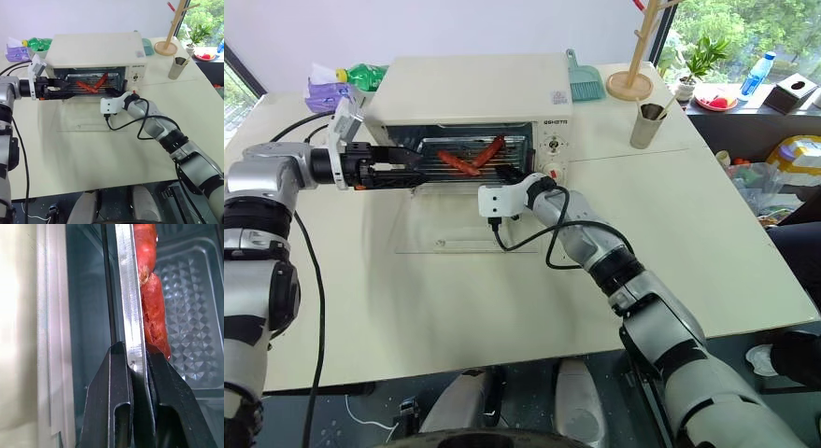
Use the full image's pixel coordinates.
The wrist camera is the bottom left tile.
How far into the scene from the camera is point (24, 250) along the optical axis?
0.493 ft

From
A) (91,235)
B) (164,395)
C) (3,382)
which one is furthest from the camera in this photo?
(91,235)

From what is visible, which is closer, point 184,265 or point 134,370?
point 134,370

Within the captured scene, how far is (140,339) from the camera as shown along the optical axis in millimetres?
71

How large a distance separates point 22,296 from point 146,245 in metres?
0.103

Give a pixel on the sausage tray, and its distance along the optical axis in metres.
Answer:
(195, 317), 0.273 metres

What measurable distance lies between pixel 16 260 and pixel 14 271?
0.010m

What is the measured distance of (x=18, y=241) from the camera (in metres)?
0.150

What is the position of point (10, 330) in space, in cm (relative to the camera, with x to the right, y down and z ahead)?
(-7.6, -0.4, 13.5)

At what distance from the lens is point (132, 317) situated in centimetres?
7.4

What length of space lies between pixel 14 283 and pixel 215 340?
9.99 inches

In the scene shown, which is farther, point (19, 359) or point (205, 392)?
point (205, 392)

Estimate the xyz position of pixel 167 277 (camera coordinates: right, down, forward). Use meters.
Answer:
(0.088, -0.092, 0.294)

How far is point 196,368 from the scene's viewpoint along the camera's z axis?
263 mm

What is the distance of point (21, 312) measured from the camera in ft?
0.463

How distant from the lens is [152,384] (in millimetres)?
64

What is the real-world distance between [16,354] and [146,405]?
0.109 m

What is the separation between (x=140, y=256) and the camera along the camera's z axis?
0.307 ft
